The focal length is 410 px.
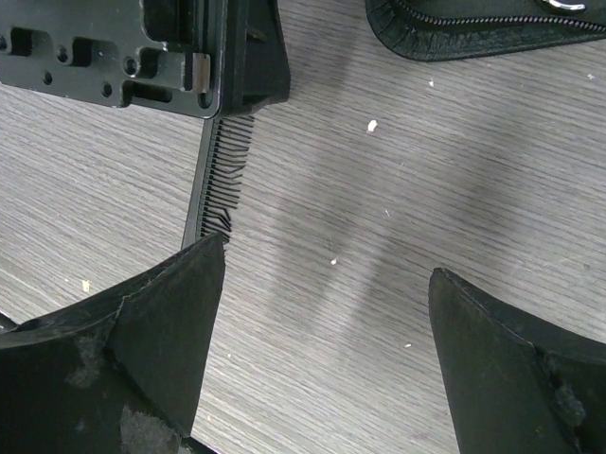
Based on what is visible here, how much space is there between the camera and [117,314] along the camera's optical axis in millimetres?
90

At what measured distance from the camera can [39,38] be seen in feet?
0.36

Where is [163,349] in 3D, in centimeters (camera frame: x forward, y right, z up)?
(10.1, -3.4, -3.0)

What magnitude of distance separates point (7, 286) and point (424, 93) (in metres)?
0.28

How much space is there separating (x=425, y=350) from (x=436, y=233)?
52mm

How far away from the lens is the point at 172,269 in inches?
4.90

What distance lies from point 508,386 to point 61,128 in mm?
256

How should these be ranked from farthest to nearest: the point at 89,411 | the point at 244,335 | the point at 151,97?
the point at 244,335 > the point at 151,97 > the point at 89,411

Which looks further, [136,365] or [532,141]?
[532,141]

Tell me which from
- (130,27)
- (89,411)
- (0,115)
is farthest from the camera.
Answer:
(0,115)

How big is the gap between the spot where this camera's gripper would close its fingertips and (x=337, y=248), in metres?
0.04

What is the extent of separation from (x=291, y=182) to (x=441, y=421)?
0.13m

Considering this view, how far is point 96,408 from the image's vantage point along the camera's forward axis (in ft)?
0.24

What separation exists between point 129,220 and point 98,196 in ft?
0.08

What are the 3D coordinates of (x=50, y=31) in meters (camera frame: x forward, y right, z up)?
(0.104, -0.062, 0.048)

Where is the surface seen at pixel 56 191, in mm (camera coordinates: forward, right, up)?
(248, -144, 21)

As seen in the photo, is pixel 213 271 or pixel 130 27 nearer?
pixel 130 27

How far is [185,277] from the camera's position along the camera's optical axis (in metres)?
0.12

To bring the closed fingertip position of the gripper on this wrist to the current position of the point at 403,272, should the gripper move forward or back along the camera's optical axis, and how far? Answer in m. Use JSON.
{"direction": "forward", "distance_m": 0.026}

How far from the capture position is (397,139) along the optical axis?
170mm

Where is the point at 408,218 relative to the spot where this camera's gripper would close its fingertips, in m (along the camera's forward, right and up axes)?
(0.022, 0.038, 0.021)

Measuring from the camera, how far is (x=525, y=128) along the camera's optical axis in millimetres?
151

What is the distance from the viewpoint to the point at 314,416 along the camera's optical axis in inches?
7.86

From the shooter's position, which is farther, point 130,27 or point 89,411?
point 130,27

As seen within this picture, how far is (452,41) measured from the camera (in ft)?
0.49

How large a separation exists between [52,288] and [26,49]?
0.19m

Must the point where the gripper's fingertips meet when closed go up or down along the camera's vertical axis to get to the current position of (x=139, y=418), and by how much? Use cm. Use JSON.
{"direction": "down", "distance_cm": 2.4}
